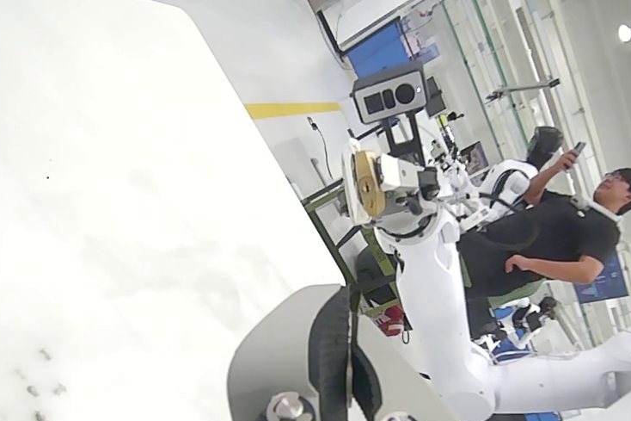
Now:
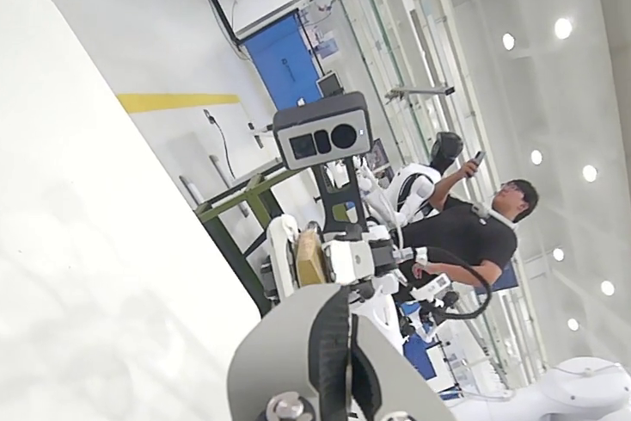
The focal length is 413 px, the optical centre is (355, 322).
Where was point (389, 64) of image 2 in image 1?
[492, 64]
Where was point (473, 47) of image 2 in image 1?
[584, 42]
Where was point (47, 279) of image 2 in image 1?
[184, 214]
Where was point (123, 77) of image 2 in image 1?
[242, 89]
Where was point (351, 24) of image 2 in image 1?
[453, 28]
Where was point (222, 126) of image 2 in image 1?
[323, 132]
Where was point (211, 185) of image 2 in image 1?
[310, 184]
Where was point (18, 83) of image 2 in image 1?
[168, 75]
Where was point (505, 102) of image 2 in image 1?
[619, 98]
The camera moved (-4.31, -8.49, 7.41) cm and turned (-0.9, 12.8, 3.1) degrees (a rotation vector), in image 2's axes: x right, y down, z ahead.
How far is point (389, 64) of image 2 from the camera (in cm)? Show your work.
Match in image 1: (492, 64)
Lens distortion: small
With the camera's turn undone = (492, 64) rotated by (0.9, -12.8, -3.1) degrees = (382, 62)
Shift in x = 382 − 389 = -7 px, too small to triangulate
Estimated depth ≈ 568.3 cm
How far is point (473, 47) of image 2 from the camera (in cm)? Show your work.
Match in image 1: (584, 42)
Lens distortion: too large to triangulate
Estimated depth ≈ 524.7 cm
